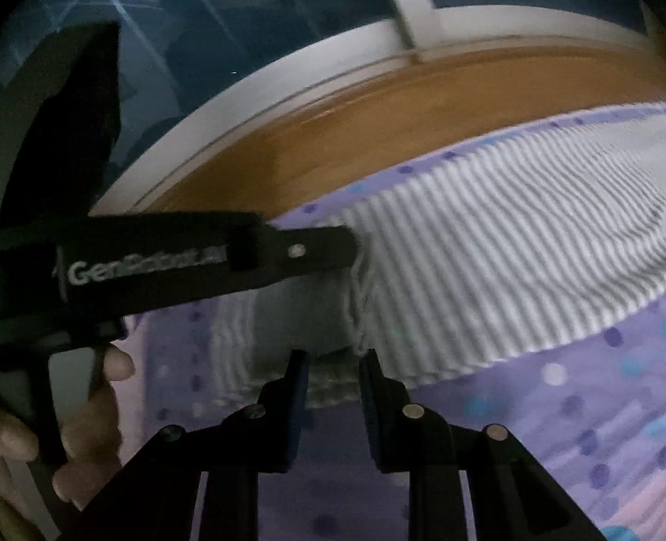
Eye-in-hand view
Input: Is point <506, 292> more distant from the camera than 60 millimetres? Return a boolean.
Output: True
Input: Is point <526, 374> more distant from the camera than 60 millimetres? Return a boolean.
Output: True
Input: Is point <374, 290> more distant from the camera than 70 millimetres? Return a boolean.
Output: True
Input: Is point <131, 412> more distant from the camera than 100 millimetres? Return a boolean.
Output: True
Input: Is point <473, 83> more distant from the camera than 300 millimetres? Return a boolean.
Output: False
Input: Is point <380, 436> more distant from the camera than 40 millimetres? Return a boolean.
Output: True
